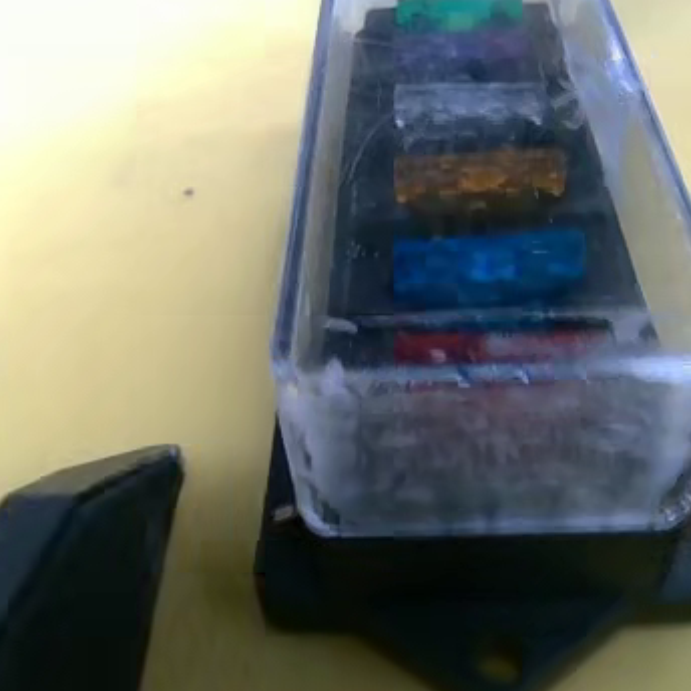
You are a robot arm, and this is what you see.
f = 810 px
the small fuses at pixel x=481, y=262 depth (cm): 8
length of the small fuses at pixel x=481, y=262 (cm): 2
